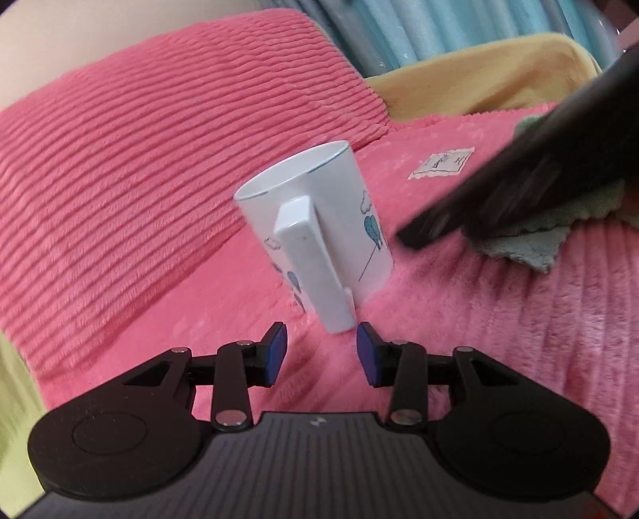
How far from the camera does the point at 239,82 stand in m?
0.42

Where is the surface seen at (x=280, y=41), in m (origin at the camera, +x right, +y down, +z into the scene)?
(-0.075, -0.444, 0.476)

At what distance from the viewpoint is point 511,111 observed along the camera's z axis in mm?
441

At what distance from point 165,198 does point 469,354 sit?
0.38 m

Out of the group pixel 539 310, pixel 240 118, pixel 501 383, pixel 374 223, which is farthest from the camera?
pixel 240 118

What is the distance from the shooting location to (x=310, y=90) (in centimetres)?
50.2

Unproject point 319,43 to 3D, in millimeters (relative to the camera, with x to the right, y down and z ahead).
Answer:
(2, -489, 537)

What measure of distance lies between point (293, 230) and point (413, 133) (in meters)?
0.51

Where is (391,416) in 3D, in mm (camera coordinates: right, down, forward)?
(17, 36, 62)

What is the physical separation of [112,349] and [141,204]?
186mm

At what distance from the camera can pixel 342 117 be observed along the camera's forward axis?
0.54 m

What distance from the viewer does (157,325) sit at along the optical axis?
28.9 centimetres

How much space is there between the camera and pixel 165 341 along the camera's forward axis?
25.4cm

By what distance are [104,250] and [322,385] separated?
317 millimetres

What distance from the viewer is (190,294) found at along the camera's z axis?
319 mm

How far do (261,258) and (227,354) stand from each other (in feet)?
0.76

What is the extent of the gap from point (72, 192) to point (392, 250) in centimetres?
37.4

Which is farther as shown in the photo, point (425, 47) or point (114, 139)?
point (425, 47)

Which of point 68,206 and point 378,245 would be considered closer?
point 378,245

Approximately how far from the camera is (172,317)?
290mm

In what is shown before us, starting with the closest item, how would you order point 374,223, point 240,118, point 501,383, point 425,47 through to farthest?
point 501,383 → point 374,223 → point 240,118 → point 425,47

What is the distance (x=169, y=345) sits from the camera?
0.25 m

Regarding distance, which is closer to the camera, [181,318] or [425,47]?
[181,318]
